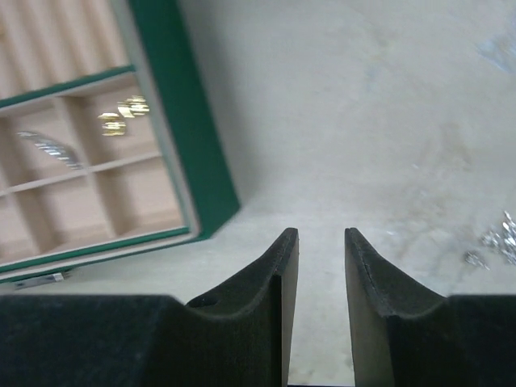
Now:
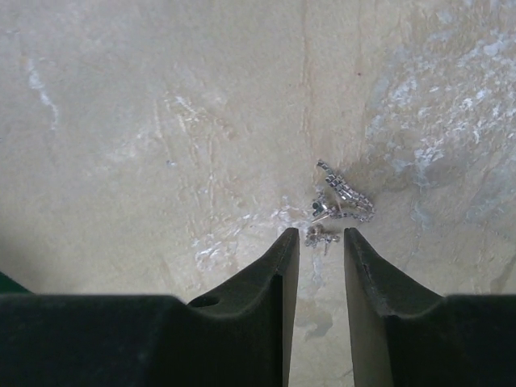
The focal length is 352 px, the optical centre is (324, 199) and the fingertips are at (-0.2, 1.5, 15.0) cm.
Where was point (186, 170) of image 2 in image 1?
[421, 174]
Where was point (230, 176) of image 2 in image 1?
[444, 192]
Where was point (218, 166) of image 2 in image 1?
[443, 182]
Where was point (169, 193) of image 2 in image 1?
[398, 183]
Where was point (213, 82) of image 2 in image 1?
[478, 132]
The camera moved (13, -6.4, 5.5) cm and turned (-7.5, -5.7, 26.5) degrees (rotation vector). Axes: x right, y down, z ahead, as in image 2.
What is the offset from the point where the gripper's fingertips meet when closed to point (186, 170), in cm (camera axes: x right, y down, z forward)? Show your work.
Same point in image 1: (421, 174)
Lens distortion: small
With the camera's turn undone = (421, 174) rotated by (7.5, 5.7, -26.5) degrees = (428, 75)
Disparity in x = 428 - 186 = 242 px
Pixels from centre = 428 - 324 = 104 px
Depth = (focal length × move right - pixels from centre × move ahead) / disparity = (352 × 13 - 104 × 5.5) / 242 = (4576 - 572) / 242 = 4004 / 242 = 16.5 cm
Right of the camera = (x - centre x) × depth / focal length = (186 - 324) × 16.5 / 352 = -6.5 cm
Down from the camera = (y - centre y) × depth / focal length = (170 - 199) × 16.5 / 352 = -1.4 cm
Offset = (right, down, depth) - fingertips = (-6.5, -1.4, 16.5) - (-0.2, 1.5, 15.0) = (-6.3, -2.9, 1.5) cm
If I closed now, would that point be between the fingertips? no
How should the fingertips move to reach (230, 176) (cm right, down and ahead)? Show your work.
Same point in image 1: (444, 192)
Lens distortion: small
With the camera's turn undone = (444, 192) rotated by (7.5, 5.7, -26.5) degrees = (459, 81)
Disparity in x = 459 - 230 = 229 px
Pixels from centre = 459 - 324 = 135 px
Depth = (focal length × move right - pixels from centre × move ahead) / disparity = (352 × 13 - 135 × 5.5) / 229 = (4576 - 742.5) / 229 = 3833.5 / 229 = 16.7 cm
Right of the camera = (x - centre x) × depth / focal length = (230 - 324) × 16.7 / 352 = -4.5 cm
Down from the camera = (y - centre y) × depth / focal length = (176 - 199) × 16.7 / 352 = -1.1 cm
Offset = (right, down, depth) - fingertips = (-4.5, -1.1, 16.7) - (-0.2, 1.5, 15.0) = (-4.3, -2.6, 1.7) cm
If I closed now, would that point be between the fingertips? no
